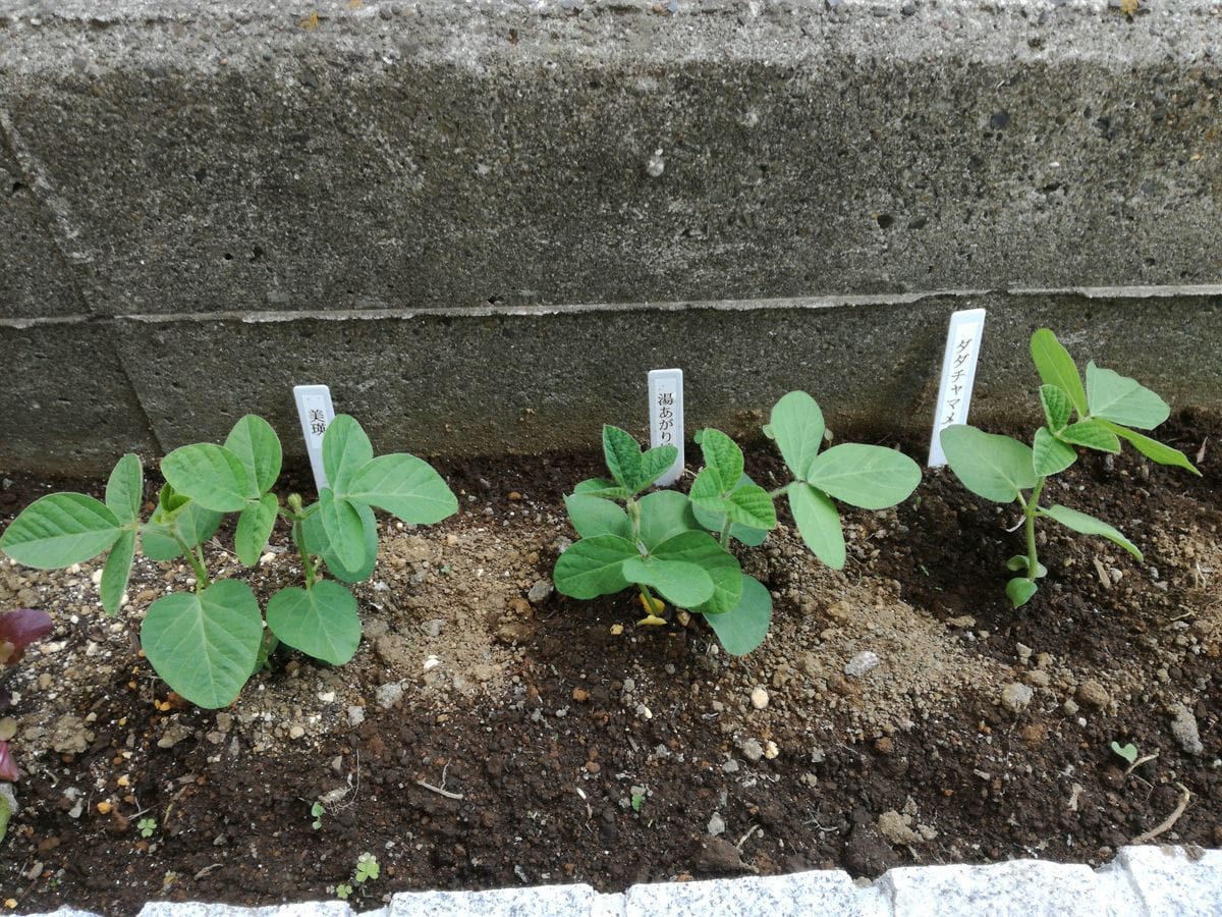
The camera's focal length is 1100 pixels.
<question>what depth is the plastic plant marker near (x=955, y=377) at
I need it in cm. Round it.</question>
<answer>73</answer>
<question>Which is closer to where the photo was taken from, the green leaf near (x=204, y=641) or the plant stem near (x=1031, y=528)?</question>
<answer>green leaf</answer>
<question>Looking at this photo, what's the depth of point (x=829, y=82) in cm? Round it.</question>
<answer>63</answer>
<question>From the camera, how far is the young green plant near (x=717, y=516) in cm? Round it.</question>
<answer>64</answer>
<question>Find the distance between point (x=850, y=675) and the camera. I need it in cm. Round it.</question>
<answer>65</answer>
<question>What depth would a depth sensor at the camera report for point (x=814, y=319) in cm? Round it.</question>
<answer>73</answer>
